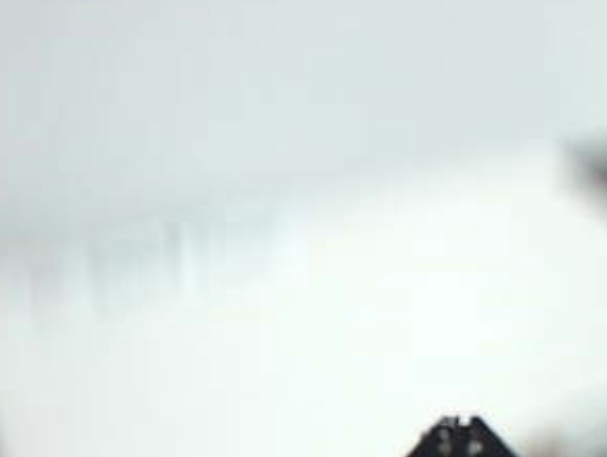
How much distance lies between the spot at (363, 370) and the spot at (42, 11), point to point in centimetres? 42.5
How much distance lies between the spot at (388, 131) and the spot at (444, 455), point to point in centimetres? 80.0
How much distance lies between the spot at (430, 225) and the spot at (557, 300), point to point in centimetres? 9.4
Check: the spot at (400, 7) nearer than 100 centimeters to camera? Yes
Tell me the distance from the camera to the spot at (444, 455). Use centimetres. 11.4
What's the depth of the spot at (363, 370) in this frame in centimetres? 43.1
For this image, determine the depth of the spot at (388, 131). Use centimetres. 90.2
